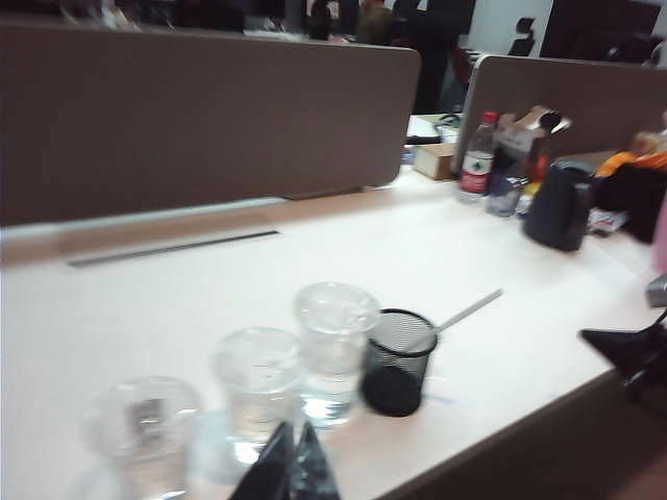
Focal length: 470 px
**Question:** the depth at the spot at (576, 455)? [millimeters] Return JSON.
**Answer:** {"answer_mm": 1486}

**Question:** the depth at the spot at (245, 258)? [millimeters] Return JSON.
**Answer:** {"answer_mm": 864}

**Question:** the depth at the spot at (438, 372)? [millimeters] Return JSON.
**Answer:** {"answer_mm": 656}

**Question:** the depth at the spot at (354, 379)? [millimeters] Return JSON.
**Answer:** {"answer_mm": 538}

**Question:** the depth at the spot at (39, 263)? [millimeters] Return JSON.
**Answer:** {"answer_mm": 775}

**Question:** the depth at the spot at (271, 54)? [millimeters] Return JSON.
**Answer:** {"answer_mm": 916}

